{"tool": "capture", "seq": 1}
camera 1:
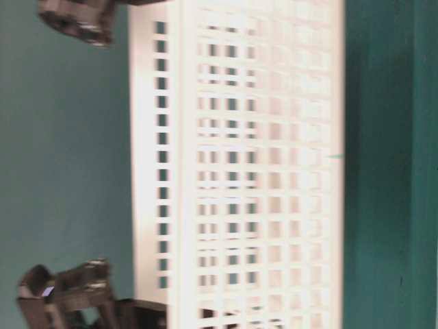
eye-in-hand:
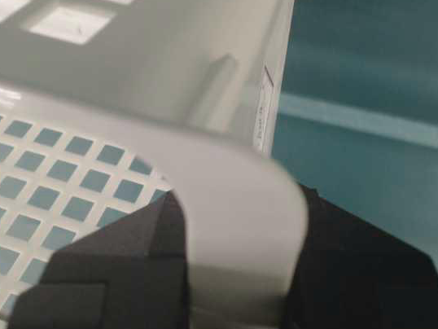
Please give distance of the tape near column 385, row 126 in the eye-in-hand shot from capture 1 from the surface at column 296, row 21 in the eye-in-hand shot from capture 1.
75 mm
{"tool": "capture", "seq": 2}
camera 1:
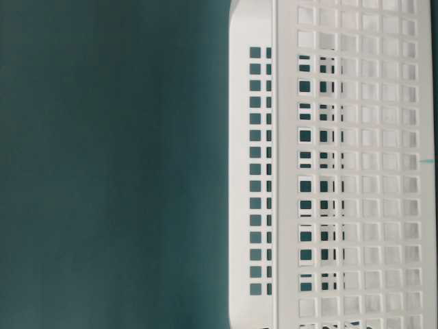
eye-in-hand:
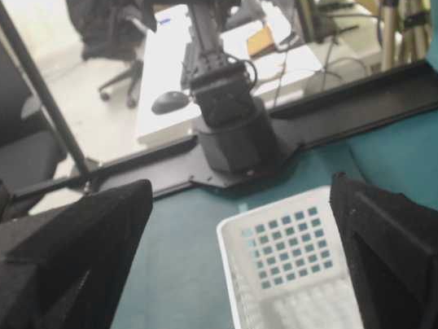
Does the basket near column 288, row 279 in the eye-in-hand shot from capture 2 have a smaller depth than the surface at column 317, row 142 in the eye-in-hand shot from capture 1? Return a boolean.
false
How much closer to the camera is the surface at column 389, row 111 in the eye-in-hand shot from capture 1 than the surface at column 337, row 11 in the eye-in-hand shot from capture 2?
1111 mm
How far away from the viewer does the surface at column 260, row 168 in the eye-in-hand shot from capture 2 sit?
810 mm
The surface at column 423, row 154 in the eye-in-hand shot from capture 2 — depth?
739 mm
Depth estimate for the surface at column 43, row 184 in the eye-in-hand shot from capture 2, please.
1022 mm
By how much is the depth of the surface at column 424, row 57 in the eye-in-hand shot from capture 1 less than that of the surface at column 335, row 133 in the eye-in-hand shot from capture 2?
587 mm
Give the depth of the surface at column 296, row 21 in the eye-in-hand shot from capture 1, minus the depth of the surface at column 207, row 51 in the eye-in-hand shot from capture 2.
-534 mm
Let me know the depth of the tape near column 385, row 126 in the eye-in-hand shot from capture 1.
287 mm
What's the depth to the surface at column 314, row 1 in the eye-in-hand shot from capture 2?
1319 mm
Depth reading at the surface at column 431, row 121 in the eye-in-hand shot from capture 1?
277 mm
